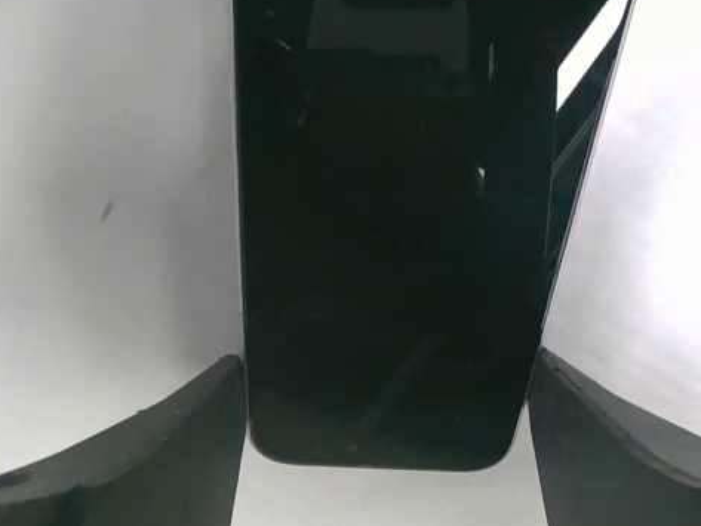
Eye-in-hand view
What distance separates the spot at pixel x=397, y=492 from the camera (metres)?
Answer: 0.17 metres.
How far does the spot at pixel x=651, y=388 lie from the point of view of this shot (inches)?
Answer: 6 inches.
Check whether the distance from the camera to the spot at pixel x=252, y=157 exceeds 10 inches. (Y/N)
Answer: N.
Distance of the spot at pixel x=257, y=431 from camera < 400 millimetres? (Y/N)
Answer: Y.
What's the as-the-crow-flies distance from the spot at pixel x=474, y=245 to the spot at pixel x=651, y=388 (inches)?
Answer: 3 inches.
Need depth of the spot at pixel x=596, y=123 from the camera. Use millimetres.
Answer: 108 millimetres.
